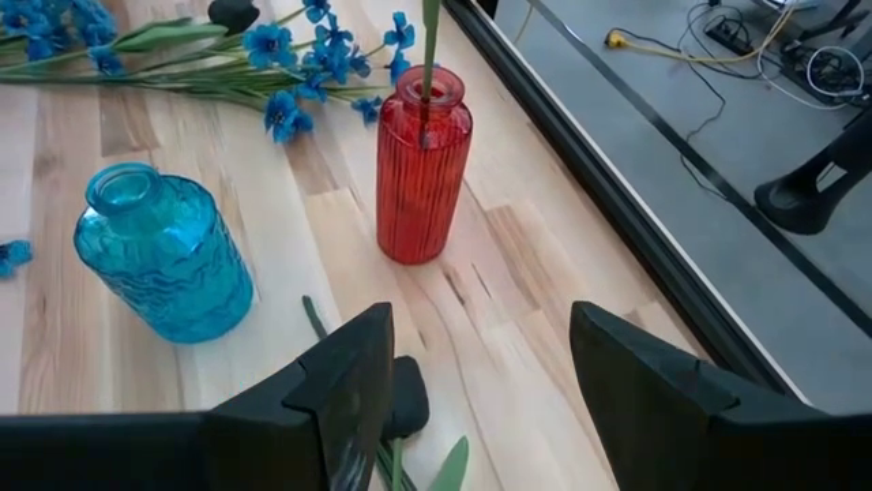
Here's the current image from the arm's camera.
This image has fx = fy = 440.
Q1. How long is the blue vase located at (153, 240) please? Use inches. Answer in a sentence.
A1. The overall length of the blue vase located at (153, 240) works out to 4.4 inches.

